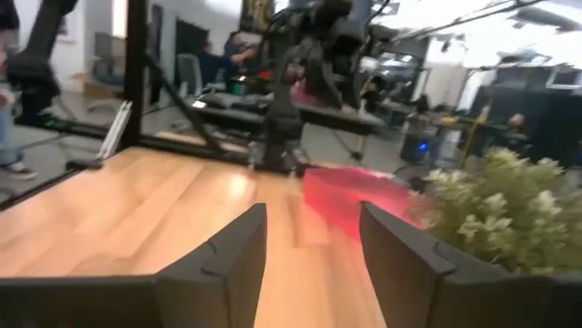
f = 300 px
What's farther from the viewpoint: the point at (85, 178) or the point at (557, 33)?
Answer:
the point at (557, 33)
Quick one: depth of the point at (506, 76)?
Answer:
4.51 metres
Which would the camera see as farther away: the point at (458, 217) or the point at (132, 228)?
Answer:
the point at (132, 228)
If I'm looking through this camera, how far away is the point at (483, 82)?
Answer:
4.58 metres
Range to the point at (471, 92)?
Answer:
4.65 metres
